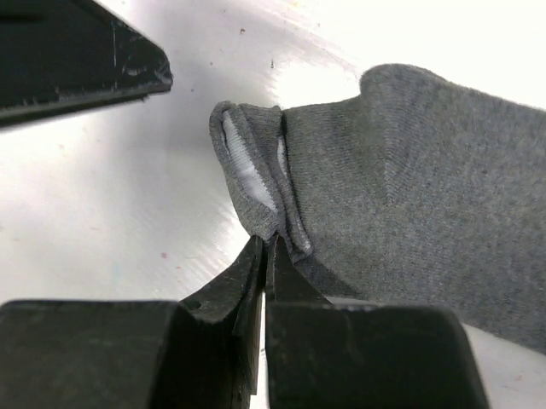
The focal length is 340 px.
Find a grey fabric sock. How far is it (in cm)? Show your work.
Position in the image: (406, 191)
Edge pixels: (361, 297), (422, 69)
Span in pixels = sqrt((422 - 361)^2 + (297 - 69)^2) = 236 px
True span: about 9.6 cm
Distance from the camera = focal length * true span / span in pixels = 340 * 9.6 / 236 = 13.8 cm
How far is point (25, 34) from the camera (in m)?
0.090
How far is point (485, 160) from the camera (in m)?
0.123
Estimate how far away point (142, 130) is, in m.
0.195
